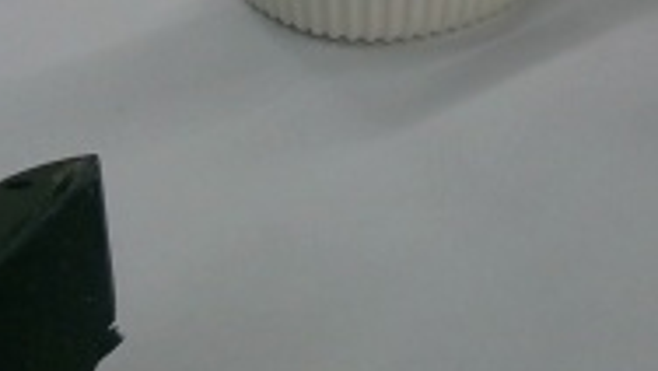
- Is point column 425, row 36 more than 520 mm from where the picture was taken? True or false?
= false
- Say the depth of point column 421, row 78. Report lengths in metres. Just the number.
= 0.290
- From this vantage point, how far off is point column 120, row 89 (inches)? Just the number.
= 11.3
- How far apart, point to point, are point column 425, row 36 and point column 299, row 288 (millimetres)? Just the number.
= 135
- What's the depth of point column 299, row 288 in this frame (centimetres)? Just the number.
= 22.1
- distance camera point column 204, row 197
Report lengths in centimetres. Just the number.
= 24.8
